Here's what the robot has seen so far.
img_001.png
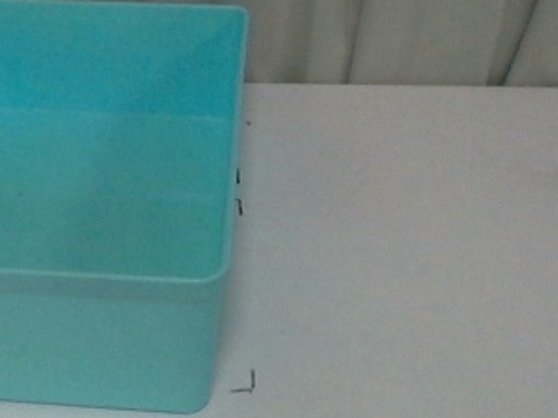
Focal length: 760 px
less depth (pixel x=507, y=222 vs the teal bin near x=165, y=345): The teal bin near x=165, y=345
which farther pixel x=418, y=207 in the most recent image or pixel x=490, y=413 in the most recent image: Pixel x=418, y=207 in the most recent image
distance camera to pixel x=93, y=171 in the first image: 0.565 m
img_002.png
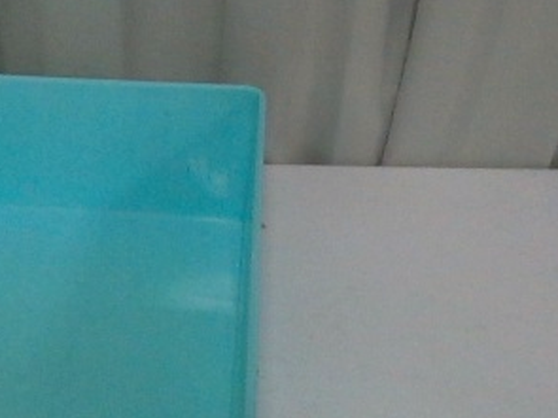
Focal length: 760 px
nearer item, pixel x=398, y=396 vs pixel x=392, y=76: Pixel x=398, y=396
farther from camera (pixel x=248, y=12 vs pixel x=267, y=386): Pixel x=248, y=12
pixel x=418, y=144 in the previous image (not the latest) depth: 0.654 m
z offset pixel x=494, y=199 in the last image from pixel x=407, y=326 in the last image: 0.111 m
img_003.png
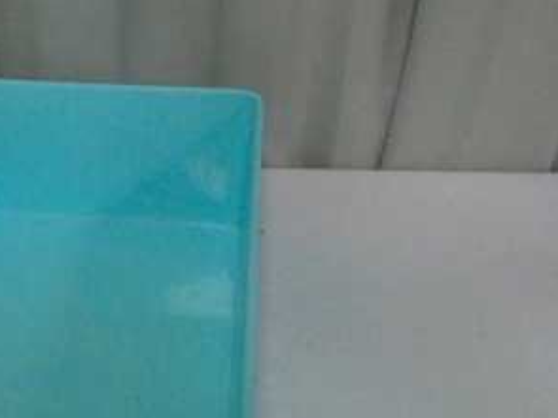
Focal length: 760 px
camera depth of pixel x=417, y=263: 0.513 m
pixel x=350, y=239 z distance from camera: 0.527 m
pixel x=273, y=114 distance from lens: 0.552 m
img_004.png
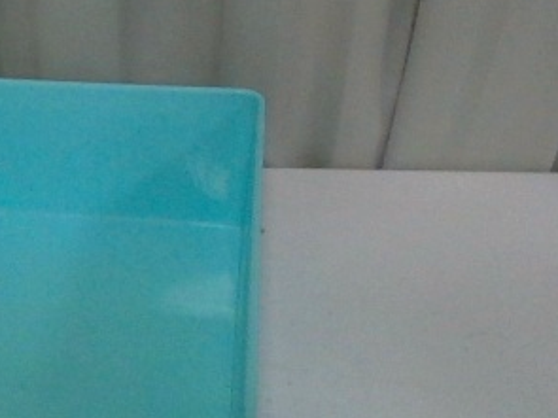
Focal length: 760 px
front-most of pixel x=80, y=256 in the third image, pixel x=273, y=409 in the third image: Pixel x=273, y=409 in the third image
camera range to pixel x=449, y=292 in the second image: 0.494 m
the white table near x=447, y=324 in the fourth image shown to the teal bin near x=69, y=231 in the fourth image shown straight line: 0.247 m
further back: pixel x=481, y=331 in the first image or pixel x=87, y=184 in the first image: Pixel x=87, y=184 in the first image
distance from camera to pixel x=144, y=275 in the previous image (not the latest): 0.473 m
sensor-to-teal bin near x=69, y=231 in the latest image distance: 0.499 m
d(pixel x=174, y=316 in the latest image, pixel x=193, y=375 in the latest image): 0.045 m
